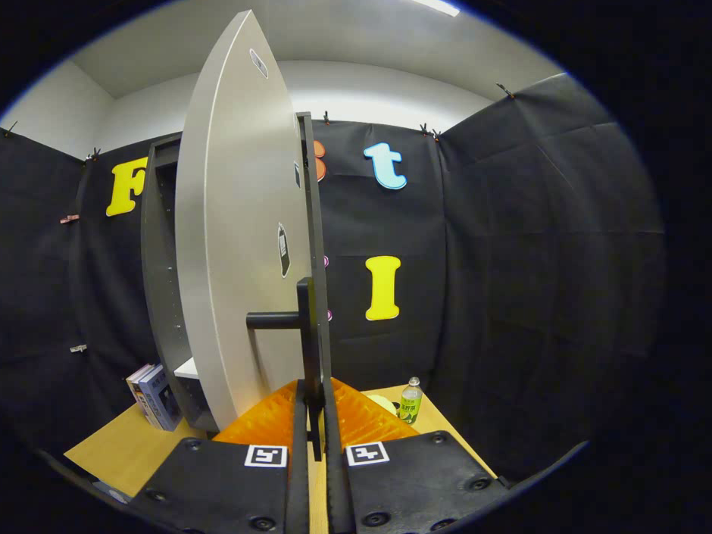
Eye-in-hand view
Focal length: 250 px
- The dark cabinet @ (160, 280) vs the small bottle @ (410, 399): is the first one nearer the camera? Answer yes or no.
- yes
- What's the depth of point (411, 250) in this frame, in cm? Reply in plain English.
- Point (411, 250) has a depth from the camera of 105.6 cm.
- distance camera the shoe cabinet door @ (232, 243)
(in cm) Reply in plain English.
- In this image, the depth of the shoe cabinet door @ (232, 243) is roughly 12.5 cm.
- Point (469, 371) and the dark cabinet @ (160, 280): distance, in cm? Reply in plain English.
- In the real scene, point (469, 371) and the dark cabinet @ (160, 280) are separated by 120.6 cm, point to point.
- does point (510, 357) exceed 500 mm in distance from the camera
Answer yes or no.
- yes
